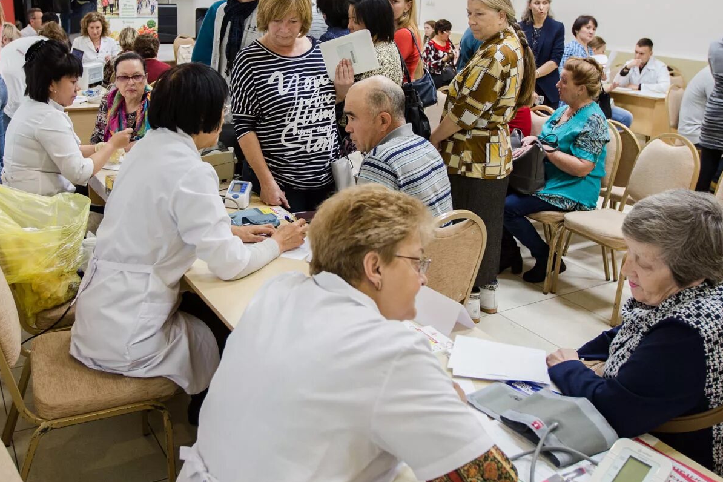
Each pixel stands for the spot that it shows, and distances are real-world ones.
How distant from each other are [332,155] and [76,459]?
1.48m

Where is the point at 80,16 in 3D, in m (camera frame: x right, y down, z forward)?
(-4.19, -3.36, 10.72)

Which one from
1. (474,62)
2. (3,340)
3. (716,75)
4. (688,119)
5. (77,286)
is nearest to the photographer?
(3,340)

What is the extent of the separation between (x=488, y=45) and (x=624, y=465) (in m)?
2.26

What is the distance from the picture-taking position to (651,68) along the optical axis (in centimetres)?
725

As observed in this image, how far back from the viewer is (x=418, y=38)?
4.13 meters

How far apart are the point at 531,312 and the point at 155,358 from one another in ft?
7.36

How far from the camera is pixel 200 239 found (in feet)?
6.91

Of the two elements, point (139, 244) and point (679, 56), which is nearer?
point (139, 244)

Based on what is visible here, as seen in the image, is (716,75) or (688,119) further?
(688,119)

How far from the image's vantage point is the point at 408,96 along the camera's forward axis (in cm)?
315

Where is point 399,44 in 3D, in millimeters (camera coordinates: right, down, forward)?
(214, -1091, 3966)

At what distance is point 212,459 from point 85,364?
3.42ft

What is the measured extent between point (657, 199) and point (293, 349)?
3.07ft

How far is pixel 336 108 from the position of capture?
10.9ft

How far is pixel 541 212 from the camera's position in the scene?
13.3ft

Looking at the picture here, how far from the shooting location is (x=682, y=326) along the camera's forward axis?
1.51 metres

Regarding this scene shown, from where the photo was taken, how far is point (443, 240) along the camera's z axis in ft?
7.48

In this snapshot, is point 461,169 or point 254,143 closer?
point 254,143

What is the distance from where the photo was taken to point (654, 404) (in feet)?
4.97

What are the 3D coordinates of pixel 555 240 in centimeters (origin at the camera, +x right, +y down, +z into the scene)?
(109, -1, 406)

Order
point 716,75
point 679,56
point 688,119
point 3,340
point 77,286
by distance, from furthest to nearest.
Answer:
point 679,56 > point 688,119 > point 716,75 > point 77,286 > point 3,340

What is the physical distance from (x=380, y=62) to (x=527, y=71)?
70 cm
